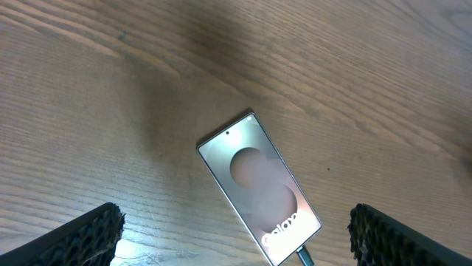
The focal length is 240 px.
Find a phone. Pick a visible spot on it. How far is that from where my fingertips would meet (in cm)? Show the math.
Where the fingertips would meet: at (235, 218), depth ≈ 9.5 cm
Phone: at (238, 152), depth ≈ 26.5 cm
Ahead = object depth − fingertip depth = 26.5 − 9.5 = 17.0 cm
Right of the fingertips ≈ 0.2 cm
Down from the fingertips ≈ -1.3 cm
Distance = √(ahead² + right² + down²) = √(17.0² + 0.2² + (-1.3)²) = 17.1 cm
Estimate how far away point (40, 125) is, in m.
0.221
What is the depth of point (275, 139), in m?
0.290
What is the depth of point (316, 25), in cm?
32.7
